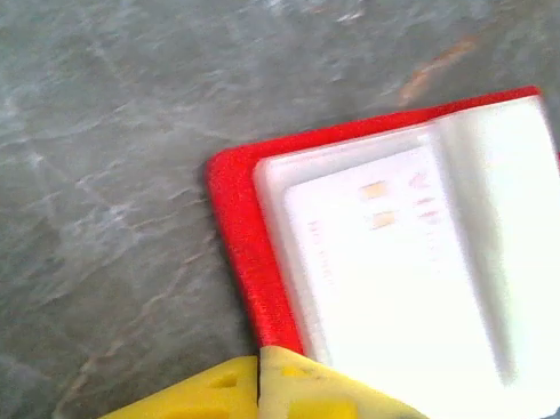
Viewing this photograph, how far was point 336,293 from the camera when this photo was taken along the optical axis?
0.107 m

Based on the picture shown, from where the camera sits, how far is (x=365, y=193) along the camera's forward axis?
116 mm

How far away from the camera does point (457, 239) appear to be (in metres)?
0.132

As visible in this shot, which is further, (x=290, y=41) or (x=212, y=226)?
(x=290, y=41)

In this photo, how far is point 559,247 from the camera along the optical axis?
14.7 cm

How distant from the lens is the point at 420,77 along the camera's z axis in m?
0.150

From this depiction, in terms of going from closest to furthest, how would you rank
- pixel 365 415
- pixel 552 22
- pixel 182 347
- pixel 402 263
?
pixel 365 415 → pixel 182 347 → pixel 402 263 → pixel 552 22

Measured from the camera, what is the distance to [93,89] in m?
0.089

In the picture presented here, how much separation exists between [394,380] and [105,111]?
9.3cm

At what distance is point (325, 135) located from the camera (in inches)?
4.63

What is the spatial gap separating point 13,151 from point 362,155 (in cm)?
8.0

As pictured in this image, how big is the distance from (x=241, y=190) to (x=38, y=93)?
0.045m

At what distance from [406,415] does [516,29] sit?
0.601 feet

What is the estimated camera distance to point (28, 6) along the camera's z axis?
0.084 metres

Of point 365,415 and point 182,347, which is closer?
point 365,415

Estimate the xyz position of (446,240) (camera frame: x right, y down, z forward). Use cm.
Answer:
(4.7, 0.9, 13.0)

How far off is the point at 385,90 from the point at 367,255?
0.055m

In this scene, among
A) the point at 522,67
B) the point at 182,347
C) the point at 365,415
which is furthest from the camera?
the point at 522,67

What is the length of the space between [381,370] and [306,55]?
84 mm

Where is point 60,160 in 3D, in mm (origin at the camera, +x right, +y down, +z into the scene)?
(-42, -9, 83)

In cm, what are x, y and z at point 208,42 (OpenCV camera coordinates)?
(-1.7, -4.0, 10.6)

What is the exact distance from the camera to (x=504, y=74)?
181mm

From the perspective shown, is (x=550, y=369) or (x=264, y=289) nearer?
(x=264, y=289)
